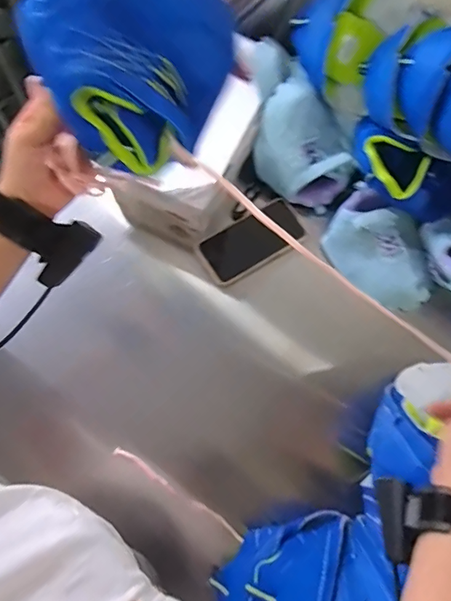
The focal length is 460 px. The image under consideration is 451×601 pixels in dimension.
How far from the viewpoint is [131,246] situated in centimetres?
67.0

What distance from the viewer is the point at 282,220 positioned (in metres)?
0.691

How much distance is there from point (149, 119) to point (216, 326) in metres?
0.359

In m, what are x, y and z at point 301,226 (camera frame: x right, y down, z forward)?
(0.114, -0.112, 0.684)

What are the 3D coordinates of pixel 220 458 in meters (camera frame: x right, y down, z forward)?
(-0.007, 0.223, 0.656)

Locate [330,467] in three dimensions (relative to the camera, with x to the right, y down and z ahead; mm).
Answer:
(141, 223, 623)

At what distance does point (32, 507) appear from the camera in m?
0.278

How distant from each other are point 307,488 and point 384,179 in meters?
0.424

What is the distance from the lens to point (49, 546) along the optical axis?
255mm

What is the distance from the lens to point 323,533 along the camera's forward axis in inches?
19.79

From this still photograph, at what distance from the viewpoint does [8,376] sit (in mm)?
640

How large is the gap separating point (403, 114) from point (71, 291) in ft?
1.660

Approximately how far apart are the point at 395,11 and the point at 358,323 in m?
0.442

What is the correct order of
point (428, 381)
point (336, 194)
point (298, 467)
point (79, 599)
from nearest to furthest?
point (79, 599)
point (428, 381)
point (298, 467)
point (336, 194)

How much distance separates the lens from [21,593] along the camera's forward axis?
0.769ft

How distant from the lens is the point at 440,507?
380 mm

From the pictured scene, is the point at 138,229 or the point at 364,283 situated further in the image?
the point at 138,229

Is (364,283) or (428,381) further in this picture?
(364,283)

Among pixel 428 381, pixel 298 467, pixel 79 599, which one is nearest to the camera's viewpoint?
pixel 79 599

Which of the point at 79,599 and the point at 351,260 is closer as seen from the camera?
the point at 79,599

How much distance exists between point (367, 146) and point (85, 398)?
20.83 inches

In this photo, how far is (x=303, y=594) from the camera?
0.466 metres

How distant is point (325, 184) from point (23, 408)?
1.790 feet
